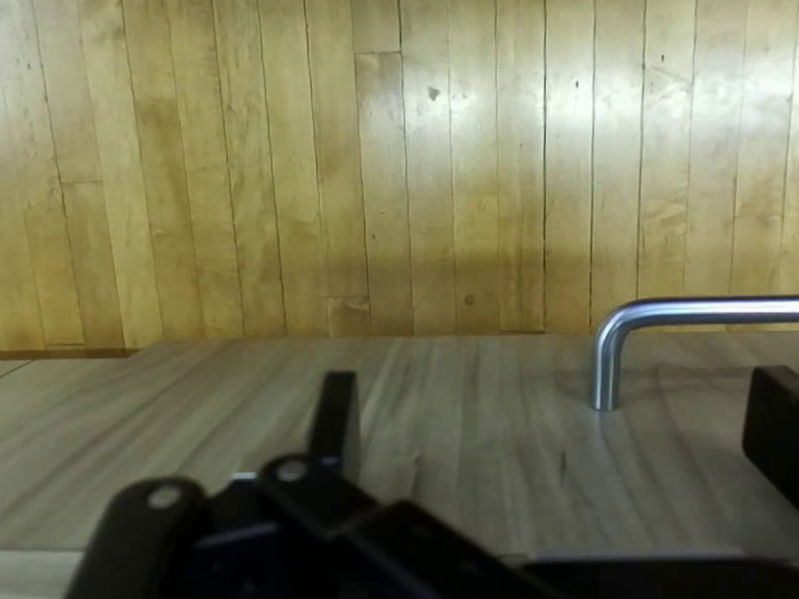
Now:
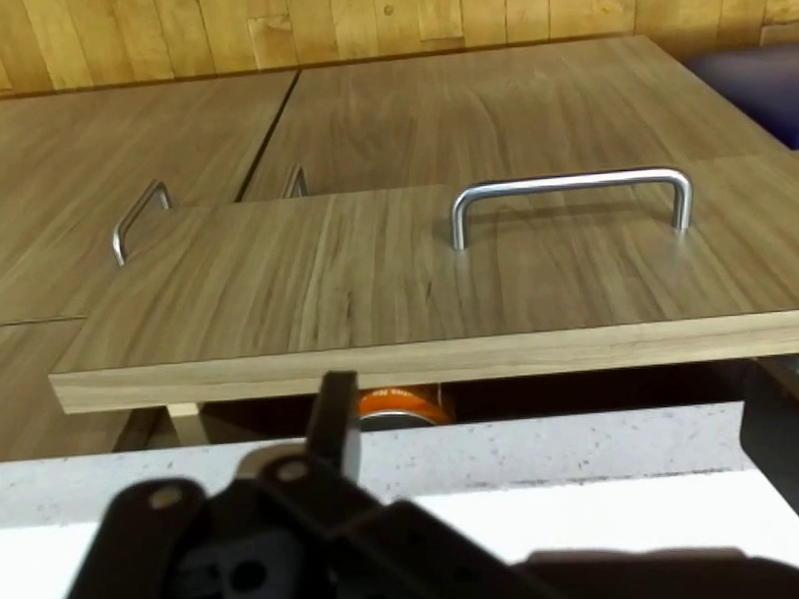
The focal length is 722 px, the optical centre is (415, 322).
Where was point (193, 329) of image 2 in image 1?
out of view
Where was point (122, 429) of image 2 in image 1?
out of view
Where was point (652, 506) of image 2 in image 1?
out of view
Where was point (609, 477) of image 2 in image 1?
out of view
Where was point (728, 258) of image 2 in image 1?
out of view
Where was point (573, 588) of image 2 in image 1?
on the gripper
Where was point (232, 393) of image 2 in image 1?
out of view
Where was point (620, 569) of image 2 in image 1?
on the gripper
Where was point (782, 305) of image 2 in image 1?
out of view
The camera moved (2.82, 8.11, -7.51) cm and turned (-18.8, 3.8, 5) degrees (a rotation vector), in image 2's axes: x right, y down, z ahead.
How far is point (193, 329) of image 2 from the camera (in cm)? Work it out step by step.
Same point in image 1: out of view, so can't triangulate
Depth ≈ 31.8 cm
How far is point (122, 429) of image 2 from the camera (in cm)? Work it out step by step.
Same point in image 1: out of view, so can't triangulate
Depth ≈ 34.3 cm
